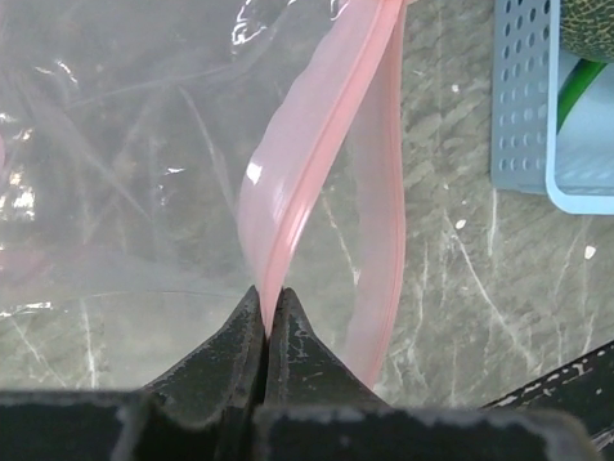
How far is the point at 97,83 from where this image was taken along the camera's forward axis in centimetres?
34.7

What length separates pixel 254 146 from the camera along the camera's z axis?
36.7 centimetres

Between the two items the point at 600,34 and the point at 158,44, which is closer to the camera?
the point at 600,34

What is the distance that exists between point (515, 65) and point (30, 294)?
0.34 metres

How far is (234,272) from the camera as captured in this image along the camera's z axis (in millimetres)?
372

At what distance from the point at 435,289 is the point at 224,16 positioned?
23.5cm

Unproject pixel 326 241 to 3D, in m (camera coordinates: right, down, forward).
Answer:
(0.013, 0.007, 0.381)

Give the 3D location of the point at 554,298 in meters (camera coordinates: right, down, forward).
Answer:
(0.184, 0.050, 0.416)

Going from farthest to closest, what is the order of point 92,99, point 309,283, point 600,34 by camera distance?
1. point 309,283
2. point 92,99
3. point 600,34

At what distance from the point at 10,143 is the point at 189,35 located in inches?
5.15

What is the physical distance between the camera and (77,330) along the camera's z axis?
1.171ft

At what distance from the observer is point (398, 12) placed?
0.378 ft

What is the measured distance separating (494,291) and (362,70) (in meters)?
0.33

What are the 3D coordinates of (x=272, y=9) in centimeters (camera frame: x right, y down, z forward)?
(-2.3, -14.4, 36.3)

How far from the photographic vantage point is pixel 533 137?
33.0cm

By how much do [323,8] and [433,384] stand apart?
10.76 inches

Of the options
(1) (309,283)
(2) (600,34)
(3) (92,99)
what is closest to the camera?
(2) (600,34)

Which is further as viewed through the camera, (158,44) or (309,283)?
(309,283)

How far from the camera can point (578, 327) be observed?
42.1 centimetres

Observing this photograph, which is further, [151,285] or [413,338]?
[413,338]

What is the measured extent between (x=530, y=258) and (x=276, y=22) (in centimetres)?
24.6

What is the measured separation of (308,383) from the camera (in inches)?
3.28

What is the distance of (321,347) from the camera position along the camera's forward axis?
0.328 feet
